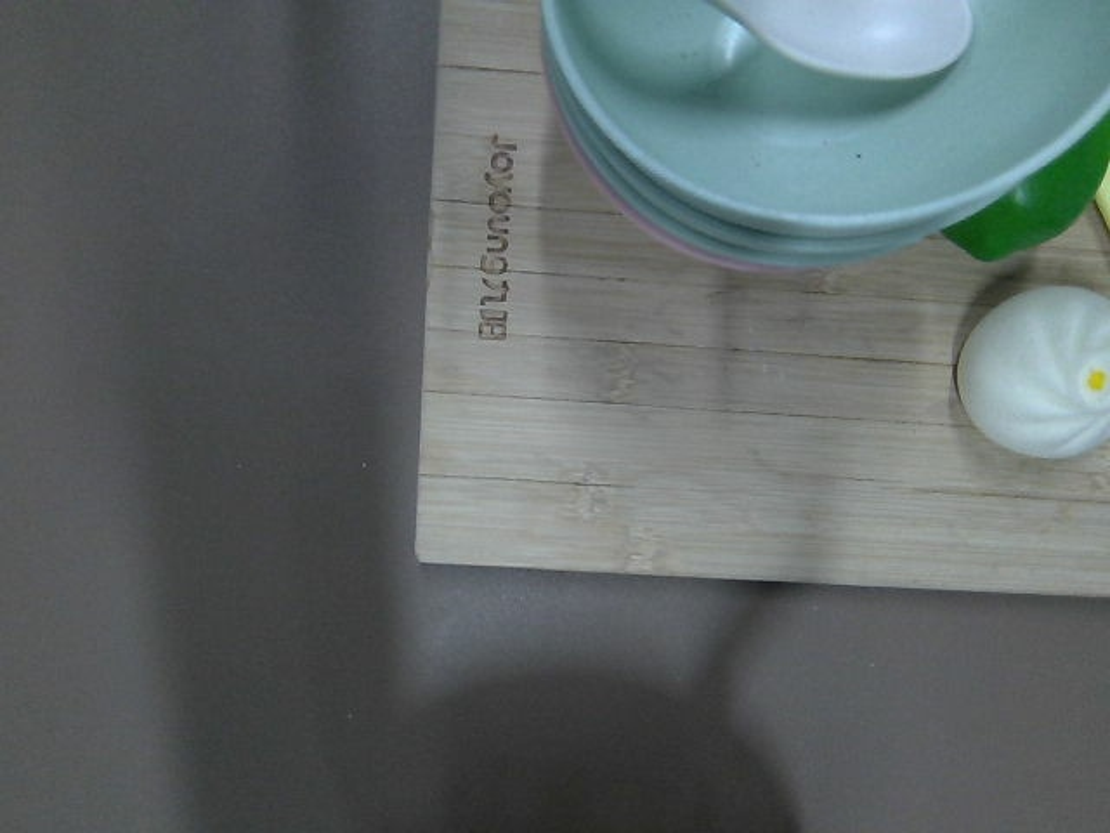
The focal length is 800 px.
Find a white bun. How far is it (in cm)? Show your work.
Position in the image: (1041, 370)
Edge pixels: (1031, 288), (1031, 457)
Size in pixels = 457 - 288 = 169 px
True size: about 5.8 cm
Depth = focal length * true size / size in pixels = 800 * 5.8 / 169 = 27.5 cm
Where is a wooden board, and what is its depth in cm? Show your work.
Position in the image: (746, 434)
Edge pixels: (426, 279), (989, 307)
Size in pixels = sqrt((989 - 426)^2 + (307 - 279)^2) = 564 px
True size: about 20.6 cm
Depth = focal length * true size / size in pixels = 800 * 20.6 / 564 = 29.2 cm
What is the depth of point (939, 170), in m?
0.197
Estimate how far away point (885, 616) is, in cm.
32.5
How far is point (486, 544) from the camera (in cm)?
29.8
